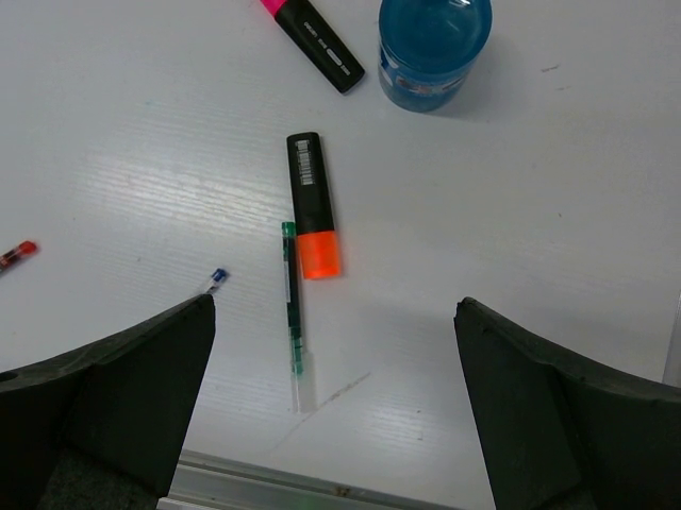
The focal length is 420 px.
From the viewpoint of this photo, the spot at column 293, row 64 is 12.2 in away.
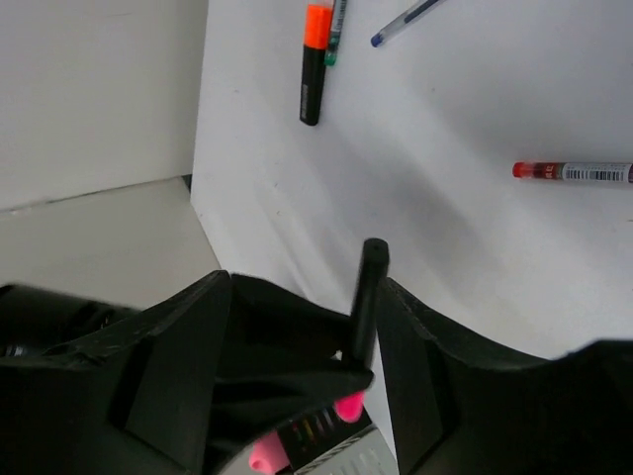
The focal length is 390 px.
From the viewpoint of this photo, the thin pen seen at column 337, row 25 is 13.0 in away.
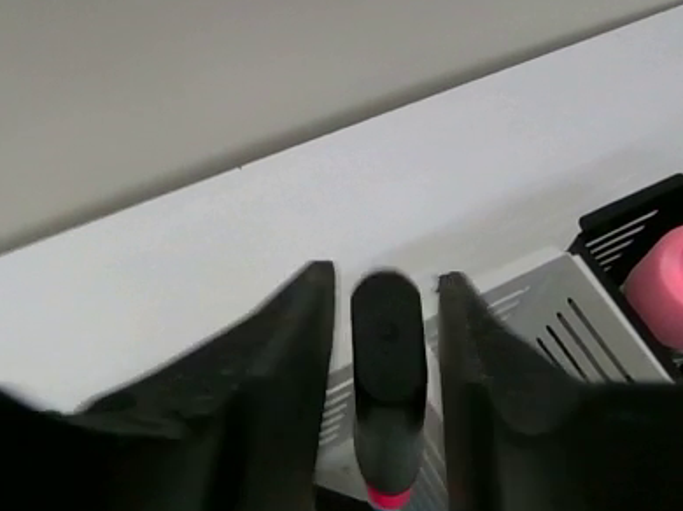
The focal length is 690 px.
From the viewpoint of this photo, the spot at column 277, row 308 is 4.6 in away.
